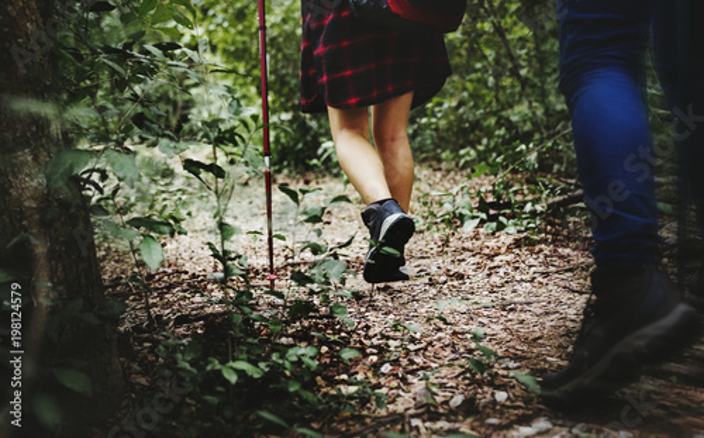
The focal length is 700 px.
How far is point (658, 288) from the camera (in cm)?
117.7
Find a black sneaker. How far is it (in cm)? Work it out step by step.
Pixel: (621, 334)
Edges: (548, 402), (672, 283)
Size in the image = √((672 - 548)² + (402 - 283)²) = 172 px
Actual size ≈ 29.1 cm
Depth = focal length · actual size / size in the image = 700 · 29.1 / 172 = 118.4 cm
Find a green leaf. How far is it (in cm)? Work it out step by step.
Pixel: (152, 226)
Edges: (128, 220), (175, 230)
Size in the image = √((175 - 128)² + (230 - 220)²) = 48 px
Actual size ≈ 8.6 cm
Depth = focal length · actual size / size in the image = 700 · 8.6 / 48 = 125.4 cm
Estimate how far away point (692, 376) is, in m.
1.34
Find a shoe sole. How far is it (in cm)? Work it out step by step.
Pixel: (387, 261)
Edges: (378, 282), (403, 213)
Size in the image = √((403 - 378)² + (282 - 213)²) = 73 px
Actual size ≈ 18.8 cm
Depth = focal length · actual size / size in the image = 700 · 18.8 / 73 = 180.3 cm
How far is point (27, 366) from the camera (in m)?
1.18
